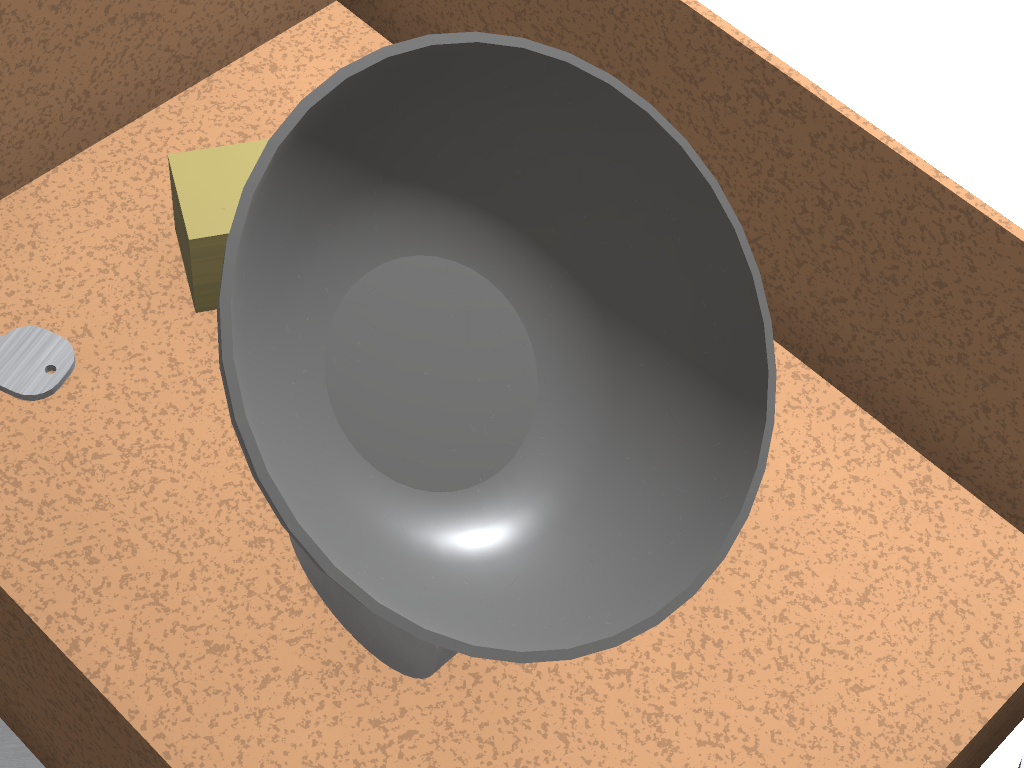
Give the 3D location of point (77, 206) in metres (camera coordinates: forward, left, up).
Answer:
(0.673, 0.164, 0.067)

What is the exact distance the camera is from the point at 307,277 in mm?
510

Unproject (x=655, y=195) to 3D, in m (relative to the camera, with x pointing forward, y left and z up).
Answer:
(0.537, -0.043, 0.057)

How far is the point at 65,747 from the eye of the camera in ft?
1.652

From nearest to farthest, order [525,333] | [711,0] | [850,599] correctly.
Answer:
[525,333]
[850,599]
[711,0]

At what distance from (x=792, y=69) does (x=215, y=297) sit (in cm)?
22.0

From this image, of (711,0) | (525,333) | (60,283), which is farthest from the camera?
(711,0)

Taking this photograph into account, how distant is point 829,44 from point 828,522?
24.5cm

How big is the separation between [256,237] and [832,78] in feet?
1.162

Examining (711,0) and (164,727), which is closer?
(164,727)

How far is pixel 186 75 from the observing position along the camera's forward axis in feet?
2.321

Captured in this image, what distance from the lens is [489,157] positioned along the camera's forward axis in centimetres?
53.2

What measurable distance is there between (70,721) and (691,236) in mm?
227

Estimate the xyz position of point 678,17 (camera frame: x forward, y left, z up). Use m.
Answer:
(0.601, -0.056, 0.124)

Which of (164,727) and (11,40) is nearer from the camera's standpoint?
(164,727)

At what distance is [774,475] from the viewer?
628 millimetres

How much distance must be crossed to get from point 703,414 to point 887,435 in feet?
0.432

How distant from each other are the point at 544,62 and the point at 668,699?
0.683 feet

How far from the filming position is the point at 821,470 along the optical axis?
24.85 inches

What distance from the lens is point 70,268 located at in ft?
2.149

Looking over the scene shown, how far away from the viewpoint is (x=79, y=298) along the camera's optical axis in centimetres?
64.7

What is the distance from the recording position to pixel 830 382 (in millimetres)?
654
